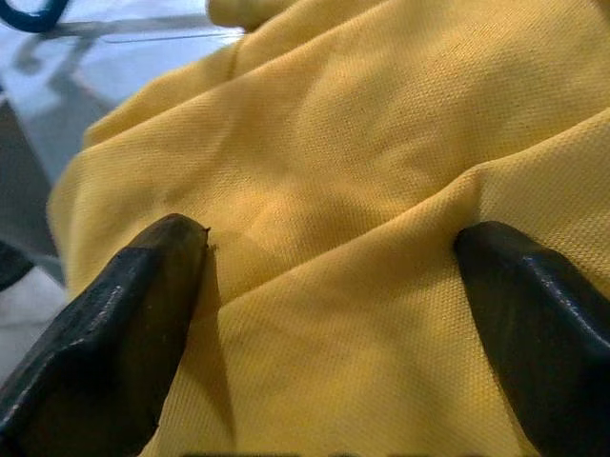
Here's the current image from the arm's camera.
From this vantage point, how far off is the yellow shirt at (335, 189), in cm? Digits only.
9.9
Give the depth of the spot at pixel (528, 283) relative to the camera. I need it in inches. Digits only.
2.7
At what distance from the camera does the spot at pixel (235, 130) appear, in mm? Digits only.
113
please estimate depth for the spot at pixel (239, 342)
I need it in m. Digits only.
0.088
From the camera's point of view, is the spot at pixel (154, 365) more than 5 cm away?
yes
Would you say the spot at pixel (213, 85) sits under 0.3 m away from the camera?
yes
